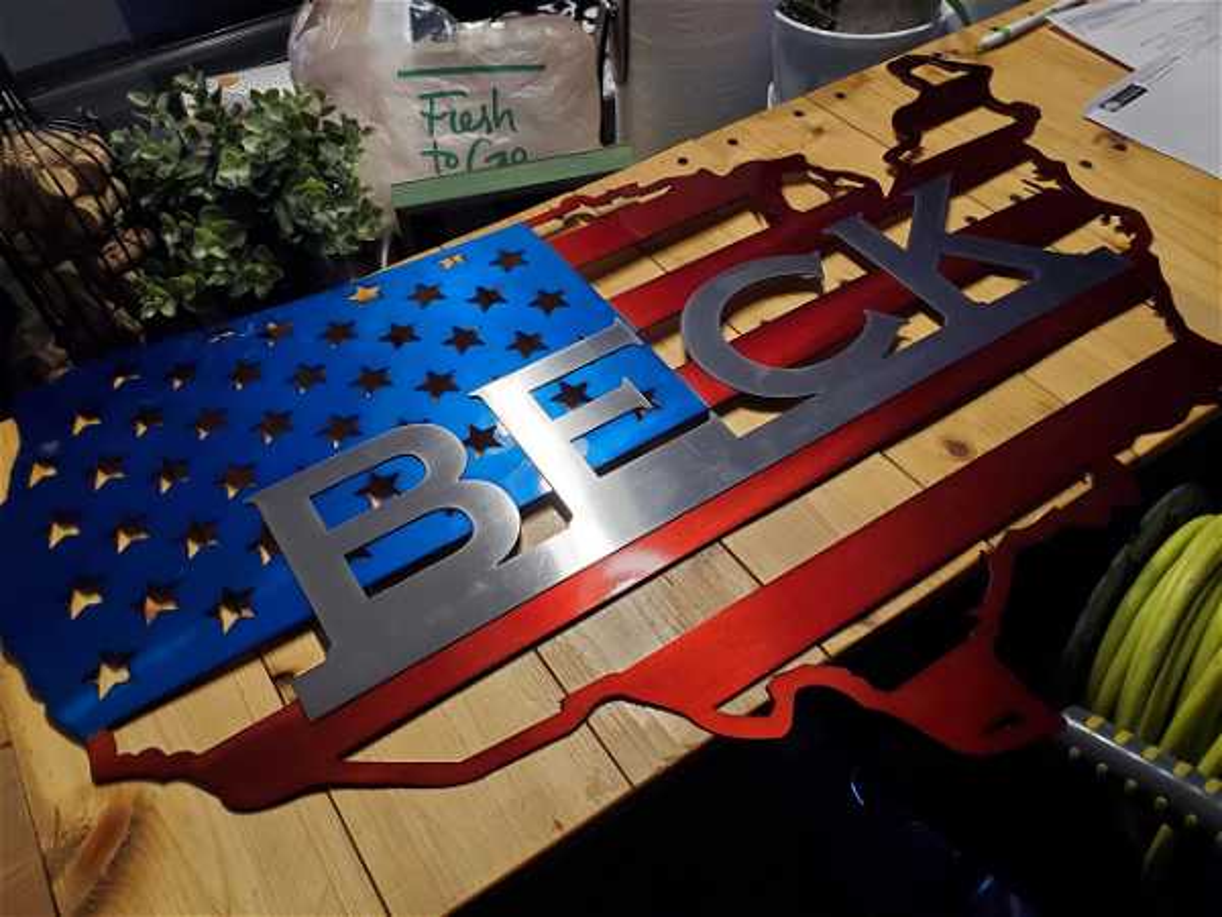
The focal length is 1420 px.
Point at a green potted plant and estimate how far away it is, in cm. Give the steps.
Pixel: (241, 198)
Opposite edges: (135, 208), (363, 186)
Span in pixels = sqrt((363 - 135)^2 + (208 - 186)^2) = 229 px
Physical span ≈ 18.3 cm
Distance = focal length * physical span / span in pixels = 1420 * 18.3 / 229 = 113.5 cm
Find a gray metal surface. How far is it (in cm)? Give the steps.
Pixel: (642, 477)
Opposite edges: (318, 606), (1106, 251)
Span in pixels = sqrt((1106 - 318)^2 + (606 - 251)^2) = 864 px
Physical span ≈ 62.2 cm
Distance = focal length * physical span / span in pixels = 1420 * 62.2 / 864 = 102.2 cm
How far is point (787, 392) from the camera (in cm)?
107.2
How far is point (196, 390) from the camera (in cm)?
108.0
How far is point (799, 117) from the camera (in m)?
1.335
